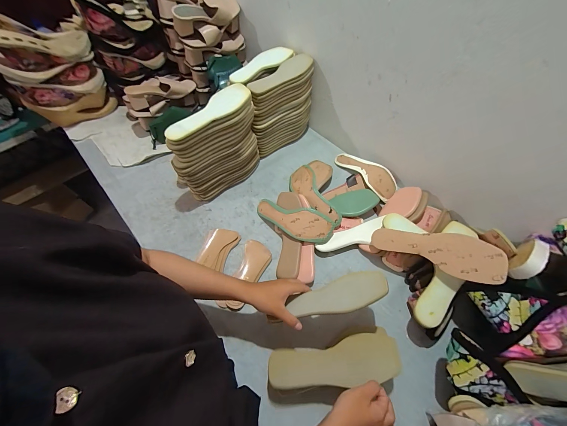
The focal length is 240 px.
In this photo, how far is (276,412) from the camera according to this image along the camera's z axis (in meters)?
0.457

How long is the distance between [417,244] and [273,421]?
458 millimetres

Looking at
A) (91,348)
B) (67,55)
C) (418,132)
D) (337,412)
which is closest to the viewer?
(91,348)

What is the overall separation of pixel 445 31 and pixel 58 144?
1989 mm

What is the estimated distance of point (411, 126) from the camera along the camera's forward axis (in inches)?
24.20

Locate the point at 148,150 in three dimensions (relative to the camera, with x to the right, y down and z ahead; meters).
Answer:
(-0.460, -0.213, 0.818)

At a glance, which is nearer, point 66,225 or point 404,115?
point 66,225

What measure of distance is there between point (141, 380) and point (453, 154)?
706 millimetres

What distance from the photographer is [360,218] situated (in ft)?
2.256

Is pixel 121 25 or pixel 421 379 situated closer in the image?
pixel 421 379

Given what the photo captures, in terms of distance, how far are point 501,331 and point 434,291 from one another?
0.118 m

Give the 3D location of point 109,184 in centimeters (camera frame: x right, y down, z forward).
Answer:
(-54.3, -9.0, 74.9)

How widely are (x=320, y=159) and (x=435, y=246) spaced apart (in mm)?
451

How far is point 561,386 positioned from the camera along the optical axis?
1.179 feet

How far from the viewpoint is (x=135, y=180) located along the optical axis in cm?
75.9

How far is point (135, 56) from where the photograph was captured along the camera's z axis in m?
0.850

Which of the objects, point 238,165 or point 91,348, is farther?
point 238,165

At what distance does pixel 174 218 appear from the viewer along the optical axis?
690mm

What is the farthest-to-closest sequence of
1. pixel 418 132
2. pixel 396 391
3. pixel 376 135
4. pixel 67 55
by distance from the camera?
pixel 67 55 > pixel 376 135 > pixel 418 132 > pixel 396 391

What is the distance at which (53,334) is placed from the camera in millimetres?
175

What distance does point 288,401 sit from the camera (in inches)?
18.31

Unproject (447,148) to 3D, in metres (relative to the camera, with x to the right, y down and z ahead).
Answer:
(0.397, -0.156, 0.582)

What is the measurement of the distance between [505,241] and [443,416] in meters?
0.333
